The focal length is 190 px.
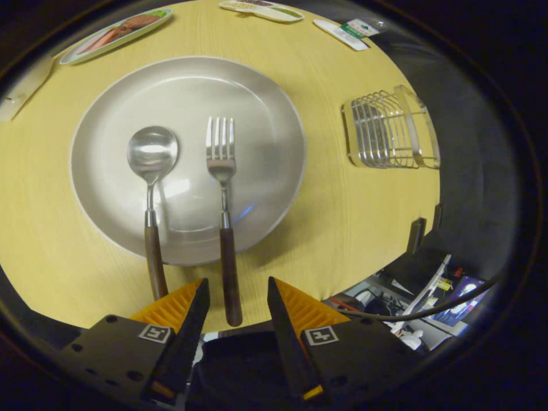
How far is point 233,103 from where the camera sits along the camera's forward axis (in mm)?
152

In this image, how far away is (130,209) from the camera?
0.425ft

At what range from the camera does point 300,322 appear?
0.081 metres

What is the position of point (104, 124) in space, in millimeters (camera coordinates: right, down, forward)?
(-150, -91, 101)

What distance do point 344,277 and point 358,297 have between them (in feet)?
4.381

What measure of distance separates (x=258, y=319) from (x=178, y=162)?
235mm

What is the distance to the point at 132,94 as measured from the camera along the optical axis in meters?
0.106

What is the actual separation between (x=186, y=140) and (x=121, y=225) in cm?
10.4

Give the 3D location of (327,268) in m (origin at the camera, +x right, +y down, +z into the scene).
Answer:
(0.073, 0.092, 0.227)

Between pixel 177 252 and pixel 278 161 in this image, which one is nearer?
pixel 177 252

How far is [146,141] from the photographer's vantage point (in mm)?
124

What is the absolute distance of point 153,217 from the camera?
12.2 cm

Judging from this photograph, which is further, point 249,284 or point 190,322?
point 249,284

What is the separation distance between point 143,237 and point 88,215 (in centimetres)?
5.6

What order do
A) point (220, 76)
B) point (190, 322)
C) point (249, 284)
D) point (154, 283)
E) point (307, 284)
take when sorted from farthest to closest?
point (307, 284) > point (249, 284) > point (220, 76) > point (154, 283) > point (190, 322)

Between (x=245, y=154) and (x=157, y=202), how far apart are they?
95 mm

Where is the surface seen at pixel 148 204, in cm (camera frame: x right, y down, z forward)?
(-9.9, -0.2, 12.5)

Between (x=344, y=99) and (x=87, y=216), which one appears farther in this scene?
(x=344, y=99)

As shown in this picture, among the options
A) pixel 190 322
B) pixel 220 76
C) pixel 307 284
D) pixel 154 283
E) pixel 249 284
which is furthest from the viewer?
pixel 307 284

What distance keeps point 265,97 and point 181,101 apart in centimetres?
8.0

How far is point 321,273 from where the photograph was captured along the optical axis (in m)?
0.224

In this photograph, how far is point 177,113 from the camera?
13.6 cm

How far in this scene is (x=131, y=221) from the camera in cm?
12.9
